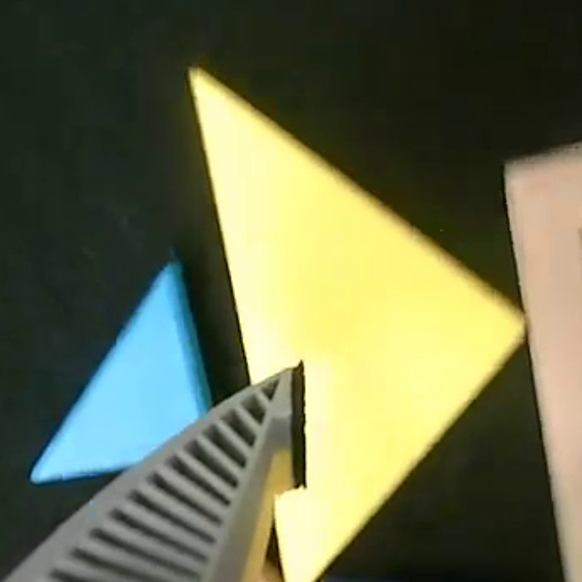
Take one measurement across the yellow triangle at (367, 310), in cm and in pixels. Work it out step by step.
Real size ≈ 4.5 cm
Opposite edges: (240, 334), (490, 287)
Size in pixels = √((490 − 240)² + (334 − 287)²) = 254 px
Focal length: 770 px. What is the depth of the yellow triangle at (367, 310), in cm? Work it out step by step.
Distance = focal length × real size ÷ size in pixels = 770 × 4.5 ÷ 254 = 13.6 cm
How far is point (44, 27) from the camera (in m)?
0.12
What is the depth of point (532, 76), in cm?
12.5
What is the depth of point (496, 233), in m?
0.13
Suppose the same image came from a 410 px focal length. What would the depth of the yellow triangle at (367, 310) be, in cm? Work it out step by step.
Distance = focal length × real size ÷ size in pixels = 410 × 4.5 ÷ 254 = 7.3 cm
